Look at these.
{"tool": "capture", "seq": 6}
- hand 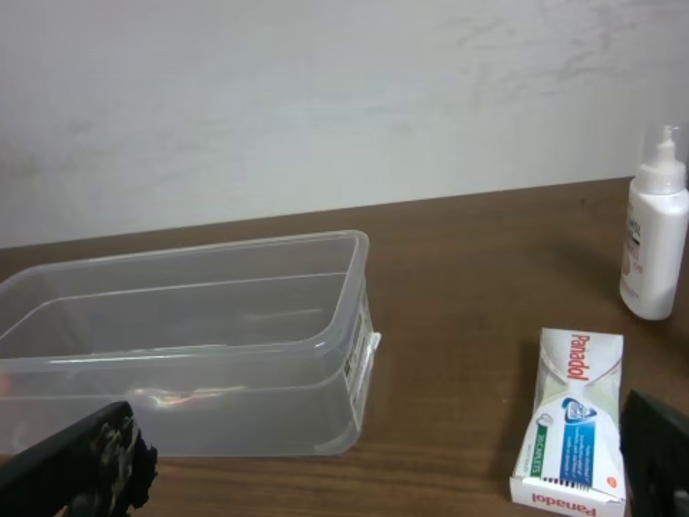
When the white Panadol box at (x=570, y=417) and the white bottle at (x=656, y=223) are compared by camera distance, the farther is the white bottle.
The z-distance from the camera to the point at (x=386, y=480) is 11 in.
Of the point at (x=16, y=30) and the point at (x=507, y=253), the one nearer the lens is the point at (x=507, y=253).
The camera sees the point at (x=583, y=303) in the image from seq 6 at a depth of 15 in.
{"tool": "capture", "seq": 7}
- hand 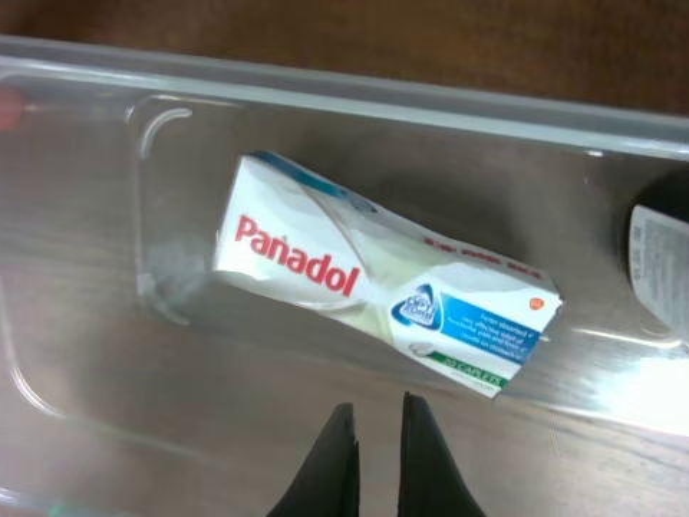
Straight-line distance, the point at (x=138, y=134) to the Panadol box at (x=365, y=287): 5 in.
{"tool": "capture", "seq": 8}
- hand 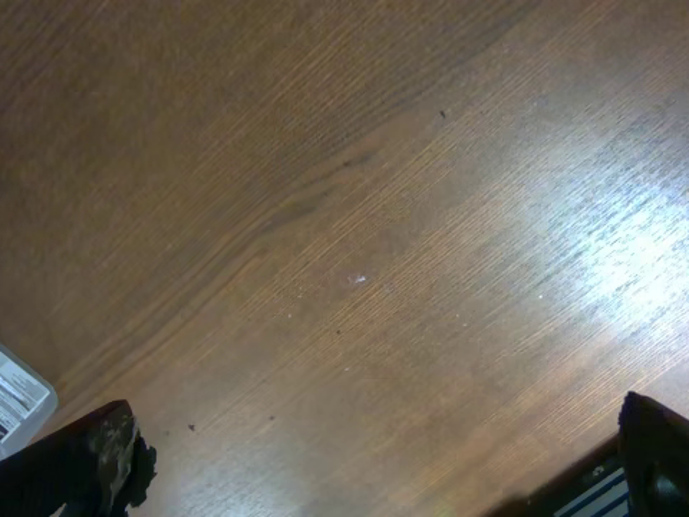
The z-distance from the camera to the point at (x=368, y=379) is 14 in.
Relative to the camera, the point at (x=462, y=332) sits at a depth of 14 in.
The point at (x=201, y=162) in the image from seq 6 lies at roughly 26 in from the camera.
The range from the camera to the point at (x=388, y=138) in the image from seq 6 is 24 in.
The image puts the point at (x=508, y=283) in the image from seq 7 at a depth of 6 in.
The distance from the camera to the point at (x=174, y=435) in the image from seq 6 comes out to 12 in.
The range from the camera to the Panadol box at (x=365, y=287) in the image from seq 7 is 6 in.
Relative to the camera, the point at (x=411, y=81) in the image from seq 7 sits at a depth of 7 in.
